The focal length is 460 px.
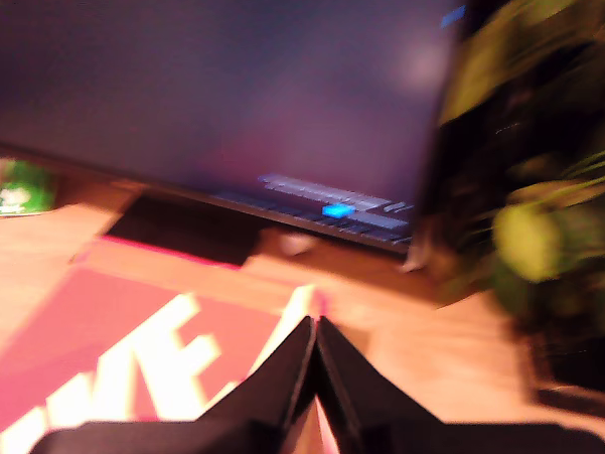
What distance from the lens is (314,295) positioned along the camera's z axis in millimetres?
353

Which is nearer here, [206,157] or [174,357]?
[174,357]

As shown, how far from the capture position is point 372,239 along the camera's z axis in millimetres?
371

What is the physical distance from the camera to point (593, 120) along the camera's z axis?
0.34 meters

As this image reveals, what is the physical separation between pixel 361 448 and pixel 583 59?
1.165ft

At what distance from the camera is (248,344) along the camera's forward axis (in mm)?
328

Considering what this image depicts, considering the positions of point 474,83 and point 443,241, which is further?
point 443,241

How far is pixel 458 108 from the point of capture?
0.29 meters

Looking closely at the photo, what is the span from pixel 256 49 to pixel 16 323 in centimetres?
38.4

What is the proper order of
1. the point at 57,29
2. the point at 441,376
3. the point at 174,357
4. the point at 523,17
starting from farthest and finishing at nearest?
the point at 441,376
the point at 57,29
the point at 174,357
the point at 523,17

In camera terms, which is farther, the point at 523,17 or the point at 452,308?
the point at 452,308

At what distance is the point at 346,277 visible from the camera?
1.682 feet

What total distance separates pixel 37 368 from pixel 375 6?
32.4 cm

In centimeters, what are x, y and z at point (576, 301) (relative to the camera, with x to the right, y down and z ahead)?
(20.3, 5.5, 33.8)

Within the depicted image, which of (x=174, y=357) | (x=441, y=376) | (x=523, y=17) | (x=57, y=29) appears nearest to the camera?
(x=523, y=17)

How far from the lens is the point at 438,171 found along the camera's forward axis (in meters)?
0.32

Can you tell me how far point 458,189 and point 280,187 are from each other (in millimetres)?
180

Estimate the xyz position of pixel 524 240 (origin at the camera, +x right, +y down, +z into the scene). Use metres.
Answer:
(0.154, 0.009, 0.317)

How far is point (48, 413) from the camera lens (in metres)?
0.29

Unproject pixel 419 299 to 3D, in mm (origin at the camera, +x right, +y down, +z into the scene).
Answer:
(125, 78, 487)

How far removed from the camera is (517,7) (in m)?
0.26

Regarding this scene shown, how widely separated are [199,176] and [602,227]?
0.30 m

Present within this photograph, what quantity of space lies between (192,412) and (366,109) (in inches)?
9.04
